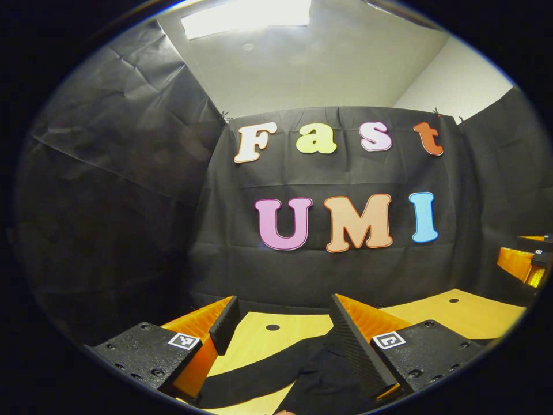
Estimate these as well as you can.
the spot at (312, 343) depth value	40.7 cm
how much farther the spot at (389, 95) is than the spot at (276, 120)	59.3 cm
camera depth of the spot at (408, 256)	67.0 cm
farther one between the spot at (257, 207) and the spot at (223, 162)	the spot at (223, 162)
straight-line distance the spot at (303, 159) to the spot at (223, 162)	51.8 cm
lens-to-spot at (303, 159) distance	95.8 cm
